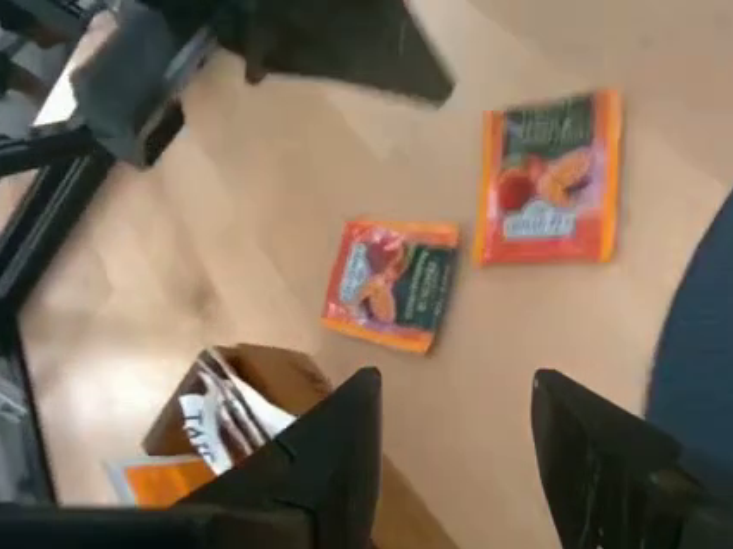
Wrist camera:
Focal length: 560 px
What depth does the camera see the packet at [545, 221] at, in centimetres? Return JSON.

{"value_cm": 25.2}

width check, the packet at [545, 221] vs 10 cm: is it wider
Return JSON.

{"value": false}

